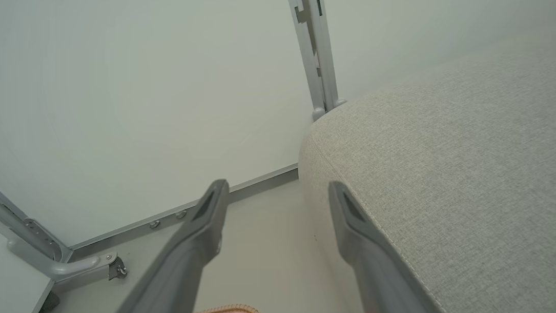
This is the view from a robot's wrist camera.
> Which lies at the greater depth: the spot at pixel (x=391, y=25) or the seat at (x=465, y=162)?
the spot at pixel (x=391, y=25)
